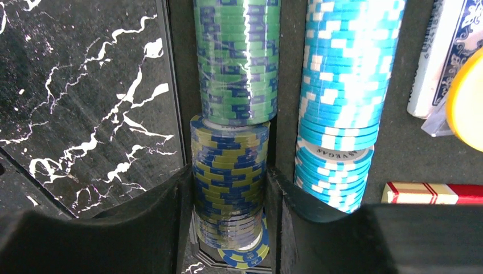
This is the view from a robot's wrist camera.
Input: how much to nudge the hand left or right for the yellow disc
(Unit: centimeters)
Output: Roughly 9.4 centimetres right for the yellow disc.
